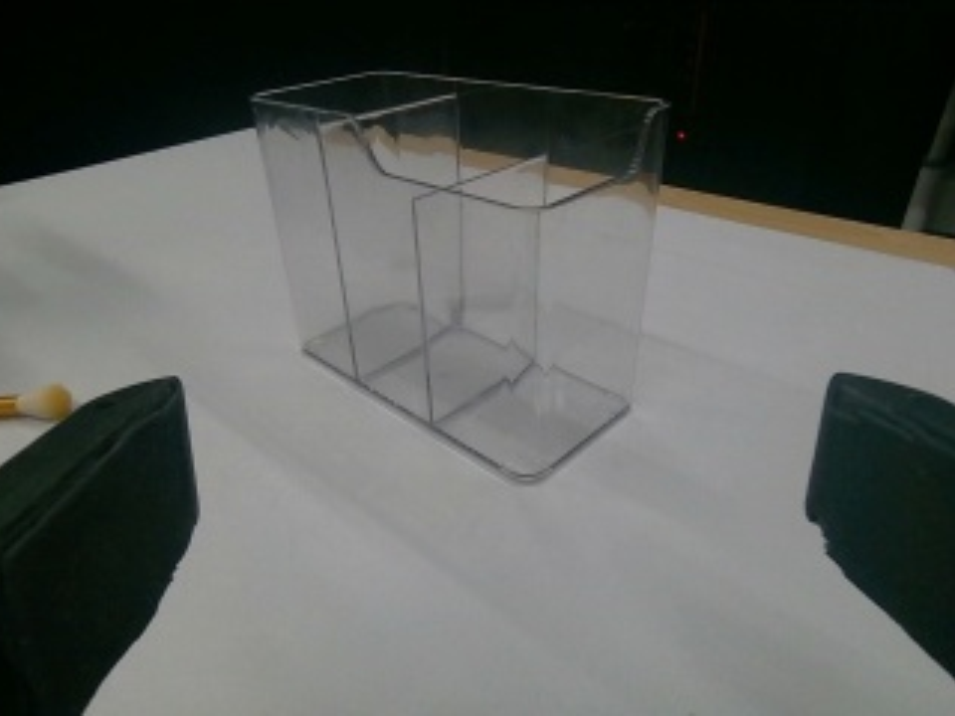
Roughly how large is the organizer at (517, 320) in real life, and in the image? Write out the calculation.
Physical span ≈ 12.1 cm
Opposite edges: (427, 425), (462, 80)
Apparent span = √((462 − 427)² + (425 − 80)²) = 347 px
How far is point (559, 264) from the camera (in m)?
0.162
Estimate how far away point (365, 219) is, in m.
0.198
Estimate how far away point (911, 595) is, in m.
0.070
